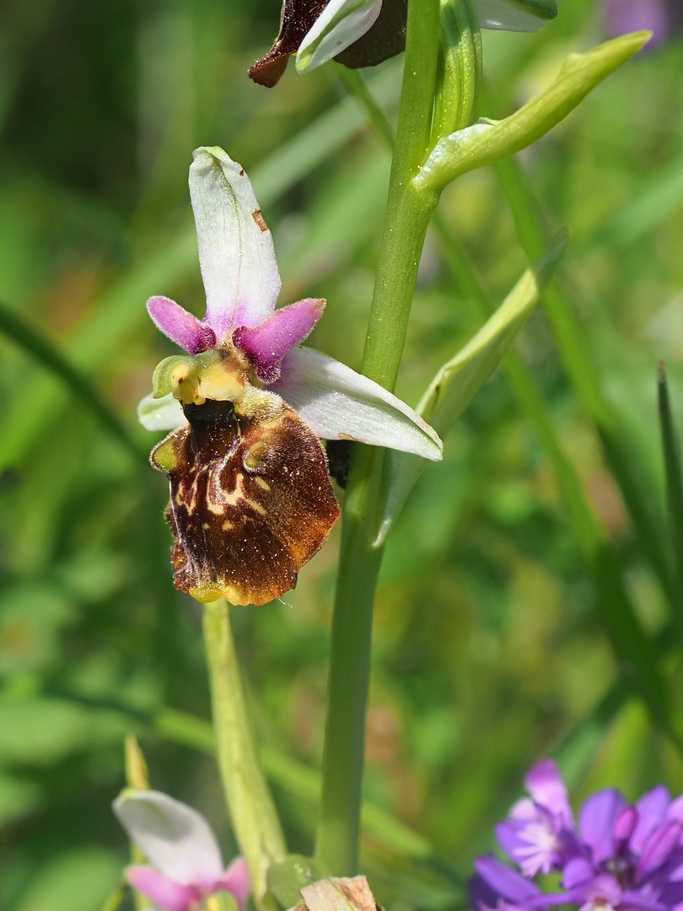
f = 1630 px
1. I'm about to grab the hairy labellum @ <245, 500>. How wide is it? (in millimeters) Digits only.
13
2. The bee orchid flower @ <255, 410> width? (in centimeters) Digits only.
1.6
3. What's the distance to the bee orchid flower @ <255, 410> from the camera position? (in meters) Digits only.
0.100
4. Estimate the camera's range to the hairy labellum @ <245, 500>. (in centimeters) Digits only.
9.9
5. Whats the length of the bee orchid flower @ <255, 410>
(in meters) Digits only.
0.028
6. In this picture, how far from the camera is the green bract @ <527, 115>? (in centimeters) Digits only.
9.1
